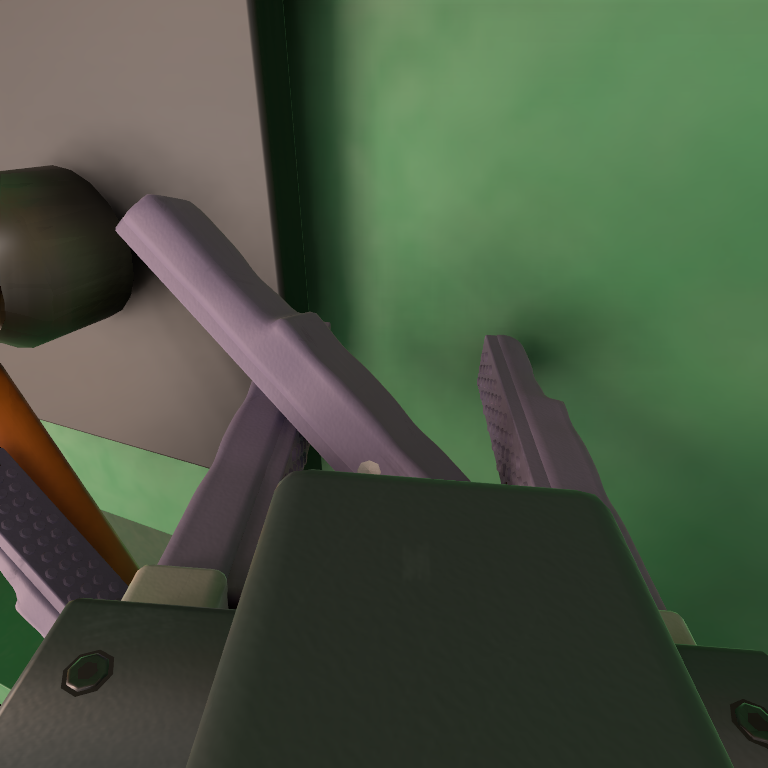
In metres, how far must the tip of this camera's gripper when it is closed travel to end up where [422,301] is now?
0.02

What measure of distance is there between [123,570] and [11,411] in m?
0.06

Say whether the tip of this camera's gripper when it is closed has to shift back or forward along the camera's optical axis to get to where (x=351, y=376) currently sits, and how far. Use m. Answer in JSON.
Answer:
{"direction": "back", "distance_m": 0.058}

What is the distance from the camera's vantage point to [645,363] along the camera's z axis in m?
0.16

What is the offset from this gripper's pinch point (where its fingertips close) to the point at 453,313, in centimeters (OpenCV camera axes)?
(1.6, -1.3, 0.9)

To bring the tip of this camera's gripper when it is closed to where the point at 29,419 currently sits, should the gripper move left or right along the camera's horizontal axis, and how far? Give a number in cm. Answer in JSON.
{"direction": "left", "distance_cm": 11.5}

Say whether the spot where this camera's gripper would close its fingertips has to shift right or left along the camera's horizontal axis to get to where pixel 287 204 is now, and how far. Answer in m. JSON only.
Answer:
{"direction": "left", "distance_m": 0.036}

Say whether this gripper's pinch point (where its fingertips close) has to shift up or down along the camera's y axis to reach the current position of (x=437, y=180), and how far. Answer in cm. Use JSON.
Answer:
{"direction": "up", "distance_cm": 5.1}

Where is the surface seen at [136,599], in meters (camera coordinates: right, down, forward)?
(-0.032, 0.028, 0.071)

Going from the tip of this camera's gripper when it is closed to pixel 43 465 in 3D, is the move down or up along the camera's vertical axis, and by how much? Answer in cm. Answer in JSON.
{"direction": "down", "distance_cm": 3.4}

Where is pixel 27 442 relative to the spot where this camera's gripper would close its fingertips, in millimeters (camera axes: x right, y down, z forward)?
(-113, 27, -6)

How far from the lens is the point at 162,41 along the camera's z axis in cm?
15.2

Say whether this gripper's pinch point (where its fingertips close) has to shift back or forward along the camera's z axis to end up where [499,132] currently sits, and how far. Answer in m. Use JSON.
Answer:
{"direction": "back", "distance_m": 0.020}

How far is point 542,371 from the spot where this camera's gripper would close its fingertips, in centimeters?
4.5

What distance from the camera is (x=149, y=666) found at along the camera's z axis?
2.18 inches

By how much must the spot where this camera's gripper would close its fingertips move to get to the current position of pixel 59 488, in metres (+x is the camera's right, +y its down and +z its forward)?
(-0.106, 0.042, -0.002)

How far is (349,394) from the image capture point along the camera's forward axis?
0.10m

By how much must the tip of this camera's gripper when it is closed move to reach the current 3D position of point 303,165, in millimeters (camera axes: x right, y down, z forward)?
(-33, -61, 8)
